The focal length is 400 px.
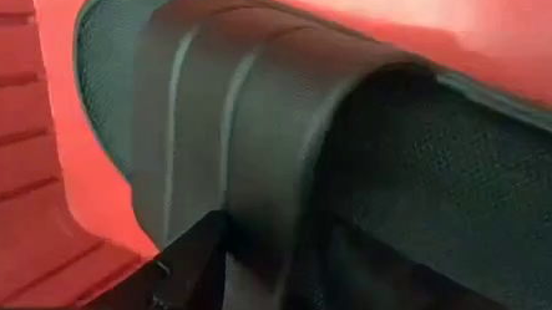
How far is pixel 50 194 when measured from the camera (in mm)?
236

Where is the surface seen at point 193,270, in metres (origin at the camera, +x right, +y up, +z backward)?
(-0.014, -0.020, -0.069)

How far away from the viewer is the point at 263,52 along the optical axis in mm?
102

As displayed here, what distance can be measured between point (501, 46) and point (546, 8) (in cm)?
1.4

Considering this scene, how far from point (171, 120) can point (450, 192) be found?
0.292ft

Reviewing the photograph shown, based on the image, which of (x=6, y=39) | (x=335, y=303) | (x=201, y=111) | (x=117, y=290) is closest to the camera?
(x=117, y=290)

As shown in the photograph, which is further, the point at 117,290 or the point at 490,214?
the point at 490,214

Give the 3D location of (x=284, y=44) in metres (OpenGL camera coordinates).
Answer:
(0.002, 0.028, -0.104)

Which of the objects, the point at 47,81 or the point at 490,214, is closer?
the point at 490,214

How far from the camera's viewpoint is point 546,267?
124mm

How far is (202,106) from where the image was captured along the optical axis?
113mm

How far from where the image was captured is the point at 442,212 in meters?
0.131

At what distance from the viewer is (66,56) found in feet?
0.702

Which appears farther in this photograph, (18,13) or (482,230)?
(18,13)

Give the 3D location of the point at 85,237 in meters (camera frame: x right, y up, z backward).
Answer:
(-0.120, -0.052, -0.241)

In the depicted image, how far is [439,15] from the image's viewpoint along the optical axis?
133 mm

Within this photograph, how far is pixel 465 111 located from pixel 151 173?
10.1cm

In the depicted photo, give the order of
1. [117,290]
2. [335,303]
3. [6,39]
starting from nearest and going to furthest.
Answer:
1. [117,290]
2. [335,303]
3. [6,39]

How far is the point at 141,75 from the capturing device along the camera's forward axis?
0.131 metres

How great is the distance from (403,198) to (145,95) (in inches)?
3.59

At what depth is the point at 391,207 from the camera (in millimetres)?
136

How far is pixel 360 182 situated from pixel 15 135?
0.193 metres
